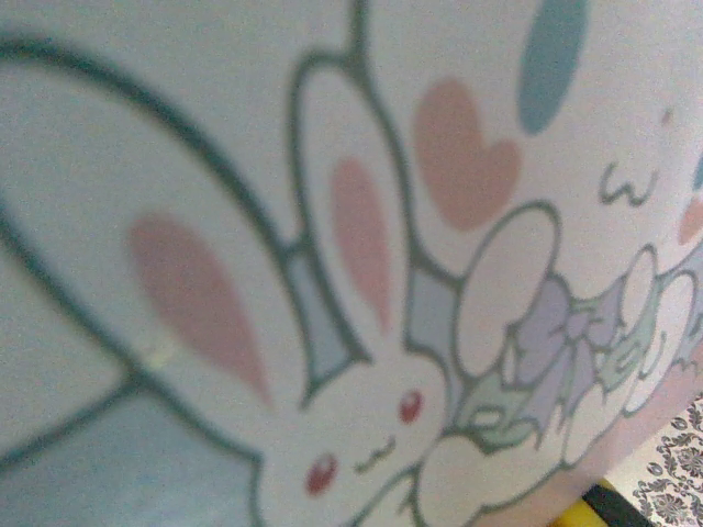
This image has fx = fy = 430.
From the lens, the surface at (667, 460) is about forty-eight centimetres away.
The straight-line distance between the surface at (625, 468) and the surface at (649, 501) is four centimetres.
In this image, the depth of the surface at (674, 463) is roughly forty-eight centimetres.
The distance from the surface at (667, 460) to the surface at (676, 503) is four centimetres.
The 3D distance between the surface at (669, 494) and the surface at (674, 463) comes to three centimetres.
